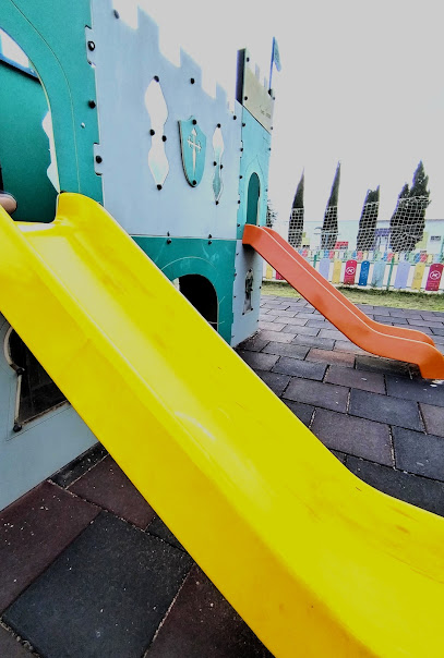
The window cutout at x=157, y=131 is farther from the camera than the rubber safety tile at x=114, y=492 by 0.28 m.
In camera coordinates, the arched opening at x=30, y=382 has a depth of 1.48 m.
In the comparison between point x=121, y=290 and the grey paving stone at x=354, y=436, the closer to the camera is point x=121, y=290.
